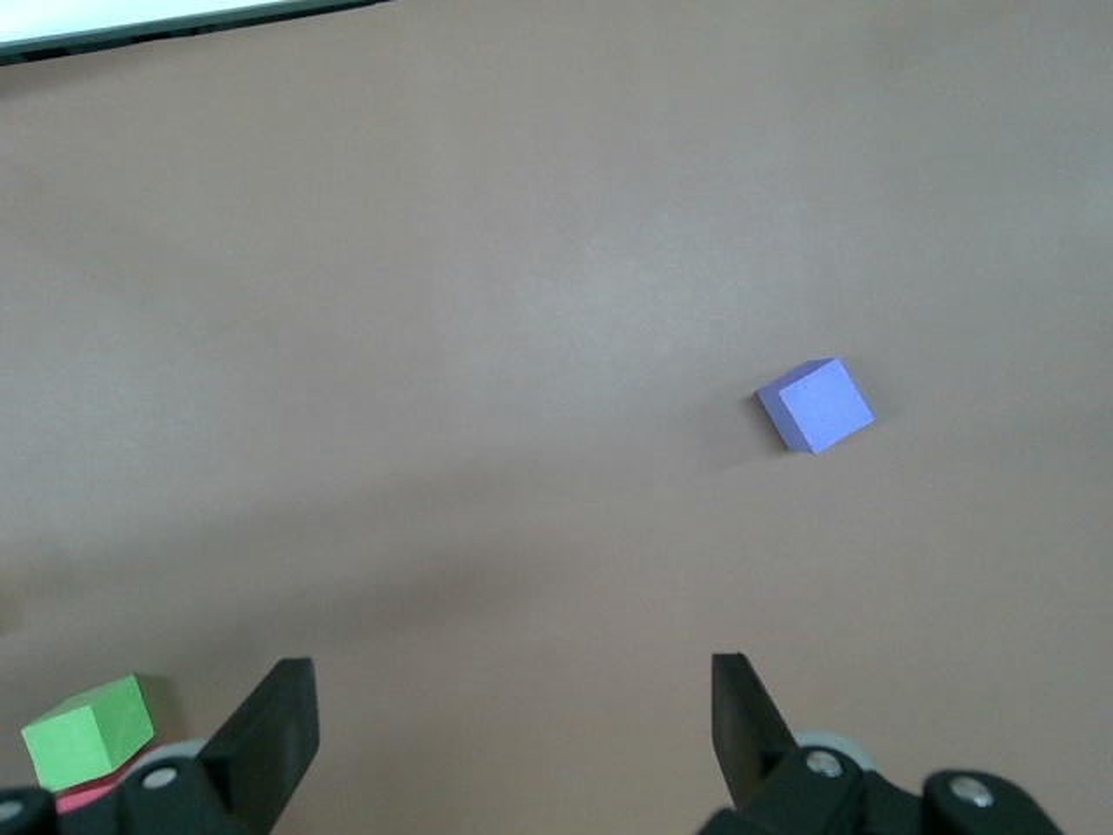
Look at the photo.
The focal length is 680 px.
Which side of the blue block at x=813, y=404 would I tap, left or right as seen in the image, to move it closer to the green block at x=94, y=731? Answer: right
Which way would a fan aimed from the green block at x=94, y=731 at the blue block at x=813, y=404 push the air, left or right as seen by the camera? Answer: right
